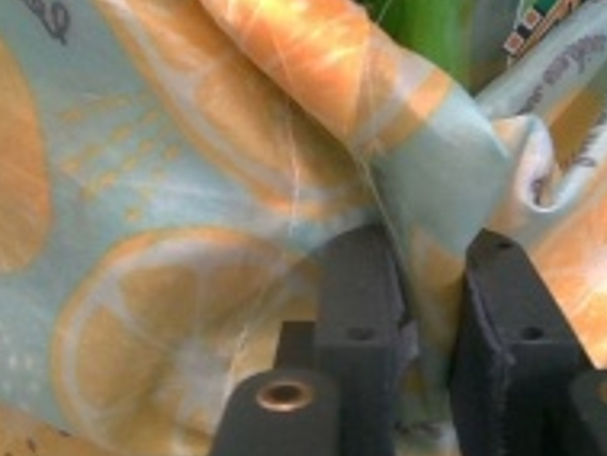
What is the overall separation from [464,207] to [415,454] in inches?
1.59

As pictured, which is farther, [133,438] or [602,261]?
[602,261]

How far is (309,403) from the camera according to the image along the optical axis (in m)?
0.07

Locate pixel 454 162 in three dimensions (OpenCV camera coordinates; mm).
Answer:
(19, -8, 88)

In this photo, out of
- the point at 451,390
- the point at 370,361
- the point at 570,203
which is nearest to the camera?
the point at 370,361

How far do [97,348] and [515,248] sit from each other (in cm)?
6.1

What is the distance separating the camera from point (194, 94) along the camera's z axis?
9.2cm

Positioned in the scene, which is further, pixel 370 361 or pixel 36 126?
pixel 36 126

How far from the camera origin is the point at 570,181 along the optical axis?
13.0cm

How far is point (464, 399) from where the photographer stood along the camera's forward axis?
3.53 inches

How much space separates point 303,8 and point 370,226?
3.4 cm

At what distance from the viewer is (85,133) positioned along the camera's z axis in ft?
0.31

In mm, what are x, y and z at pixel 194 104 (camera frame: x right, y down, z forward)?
(-14, -16, 93)

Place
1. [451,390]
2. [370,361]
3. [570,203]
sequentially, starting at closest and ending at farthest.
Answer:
[370,361], [451,390], [570,203]

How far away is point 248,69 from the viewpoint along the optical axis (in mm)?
94

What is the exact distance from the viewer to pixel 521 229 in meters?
0.11

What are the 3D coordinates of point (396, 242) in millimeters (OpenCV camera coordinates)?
(13, 2, 95)

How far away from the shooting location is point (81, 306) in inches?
3.96

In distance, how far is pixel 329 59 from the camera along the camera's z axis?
0.280ft

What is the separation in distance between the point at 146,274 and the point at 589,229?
0.291 feet
